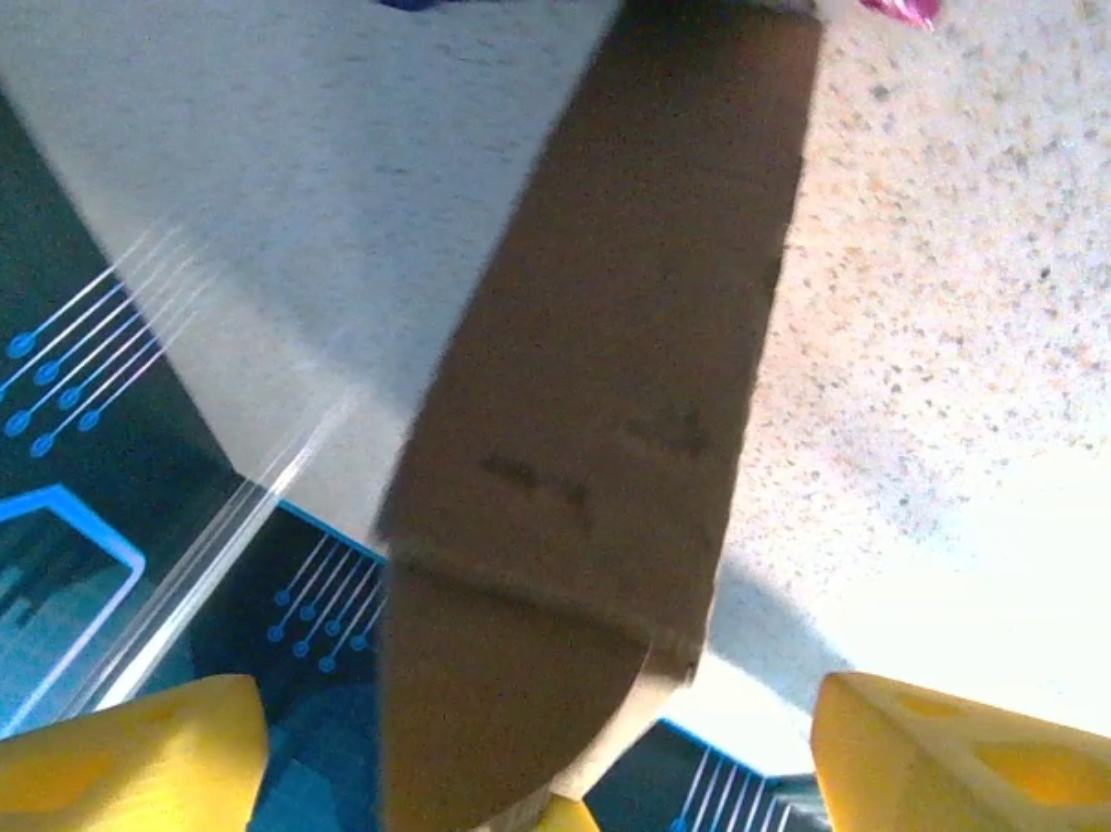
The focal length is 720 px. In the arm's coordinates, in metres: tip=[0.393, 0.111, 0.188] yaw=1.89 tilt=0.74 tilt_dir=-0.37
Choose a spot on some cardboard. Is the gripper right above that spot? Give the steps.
Cardboard: at (554, 517)
Spot straight below the gripper: (662, 488)
Error right in the image: about -0.013 m
Error up in the image: about -0.003 m
Image right, in the arm's axes = (cos(yaw), sin(yaw)) = (cos(1.89), sin(1.89)) = (-0.314, 0.949)
Image up, in the arm's axes = (-sin(yaw), cos(yaw)) = (-0.949, -0.314)
Move = error right * image right + error up * image up = -0.013 * (-0.314, 0.949) + (-0.003) * (-0.949, -0.314) = (0.007, -0.011) m
New position = tip + move = (0.393, 0.111) + (0.007, -0.011) = (0.400, 0.100) m
Length of the move = sqrt(0.007^2 + (-0.011)^2) = 0.013 m
Lined up (within 0.02 m)? 0.013 < 0.02, so yes
